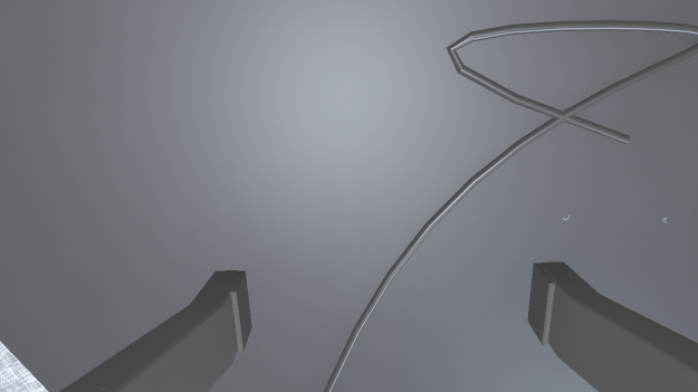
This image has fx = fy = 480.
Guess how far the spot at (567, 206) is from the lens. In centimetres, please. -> Roughly 16.1 cm.
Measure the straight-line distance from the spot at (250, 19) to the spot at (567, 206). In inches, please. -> My estimate is 4.7 in.
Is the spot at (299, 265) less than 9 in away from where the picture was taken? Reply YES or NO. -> YES
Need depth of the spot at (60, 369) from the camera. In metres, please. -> It's 0.189 m away.
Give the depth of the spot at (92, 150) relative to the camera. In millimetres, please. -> Approximately 159 mm.
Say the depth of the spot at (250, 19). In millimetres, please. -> About 145 mm from the camera.
